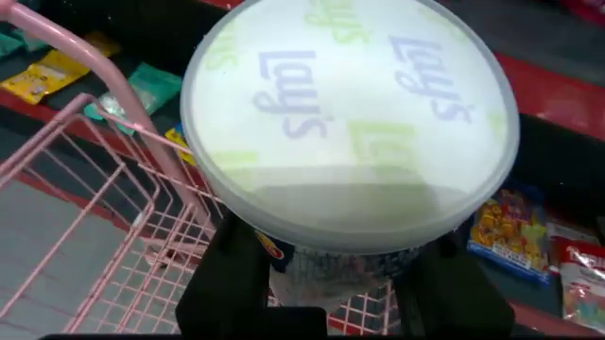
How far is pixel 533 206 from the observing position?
67.0 cm

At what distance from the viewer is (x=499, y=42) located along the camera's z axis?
0.286 meters

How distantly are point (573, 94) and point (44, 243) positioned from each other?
146.9 cm

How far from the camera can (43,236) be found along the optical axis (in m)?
1.111

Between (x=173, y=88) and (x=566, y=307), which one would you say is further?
(x=173, y=88)

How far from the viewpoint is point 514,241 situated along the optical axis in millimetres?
610

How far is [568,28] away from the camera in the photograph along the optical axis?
1.119 feet

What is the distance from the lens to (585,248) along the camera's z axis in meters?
0.615

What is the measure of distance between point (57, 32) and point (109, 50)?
1.757 ft

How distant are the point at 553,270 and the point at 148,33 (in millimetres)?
1023

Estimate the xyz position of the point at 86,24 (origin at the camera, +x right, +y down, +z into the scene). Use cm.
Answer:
(-54.9, -37.9, 77.1)

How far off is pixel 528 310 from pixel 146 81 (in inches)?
37.58

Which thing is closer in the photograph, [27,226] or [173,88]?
[173,88]

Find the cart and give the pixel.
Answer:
[104, 161]

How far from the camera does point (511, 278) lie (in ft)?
1.942

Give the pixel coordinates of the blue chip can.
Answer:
[350, 113]

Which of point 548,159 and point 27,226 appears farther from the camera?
point 27,226

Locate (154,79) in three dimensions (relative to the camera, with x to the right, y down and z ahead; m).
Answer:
(-0.373, -0.236, 0.765)

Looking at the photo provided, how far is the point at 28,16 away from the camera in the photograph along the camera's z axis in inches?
12.48
